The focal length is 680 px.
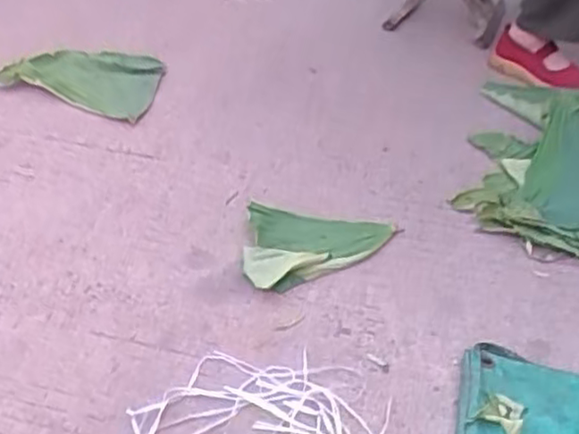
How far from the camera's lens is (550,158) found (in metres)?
1.201

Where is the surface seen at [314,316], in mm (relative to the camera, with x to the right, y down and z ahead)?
(35, 140, 962)

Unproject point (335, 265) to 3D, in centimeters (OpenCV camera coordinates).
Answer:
(7.1, 7.5, 105.0)

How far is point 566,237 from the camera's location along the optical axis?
1.071 m

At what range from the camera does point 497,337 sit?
0.930 m

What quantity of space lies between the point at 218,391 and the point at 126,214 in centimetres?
43.2

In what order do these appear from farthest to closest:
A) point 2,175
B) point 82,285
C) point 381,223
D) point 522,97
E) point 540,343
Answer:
point 522,97 > point 2,175 > point 381,223 > point 82,285 > point 540,343

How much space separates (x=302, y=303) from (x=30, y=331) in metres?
0.380

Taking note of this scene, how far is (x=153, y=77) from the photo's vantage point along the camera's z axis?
152.9cm

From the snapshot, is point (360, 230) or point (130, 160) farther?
point (130, 160)

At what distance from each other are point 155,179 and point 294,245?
0.341 meters

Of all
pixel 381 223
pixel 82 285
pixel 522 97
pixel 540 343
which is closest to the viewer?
pixel 540 343

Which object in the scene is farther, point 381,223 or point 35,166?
point 35,166

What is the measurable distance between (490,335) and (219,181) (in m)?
0.558

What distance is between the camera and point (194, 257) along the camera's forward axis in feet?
3.539

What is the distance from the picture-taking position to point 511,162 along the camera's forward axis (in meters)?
1.258

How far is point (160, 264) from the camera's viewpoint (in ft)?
3.493

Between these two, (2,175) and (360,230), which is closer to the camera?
(360,230)

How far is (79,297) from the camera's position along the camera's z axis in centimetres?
100.3

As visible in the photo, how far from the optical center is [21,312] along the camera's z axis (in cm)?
96.5

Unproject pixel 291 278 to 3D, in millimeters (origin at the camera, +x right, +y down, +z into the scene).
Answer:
(3, 90, 1004)

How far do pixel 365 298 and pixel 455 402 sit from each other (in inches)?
8.26

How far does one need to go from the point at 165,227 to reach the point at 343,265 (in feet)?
1.022
